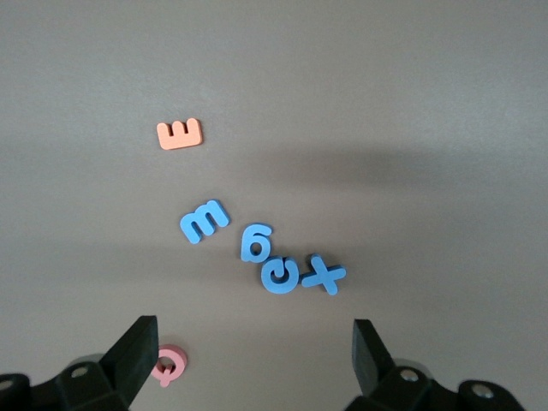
Query: Camera distance of the blue letter located at (197,222)?
Result: 27 cm
Query: so is the blue letter located at (197,222) left of the tool tip or what
Result: yes
Query: in gripper frame, up/down to the blue letter located at (197,222)?
Result: 4 cm up
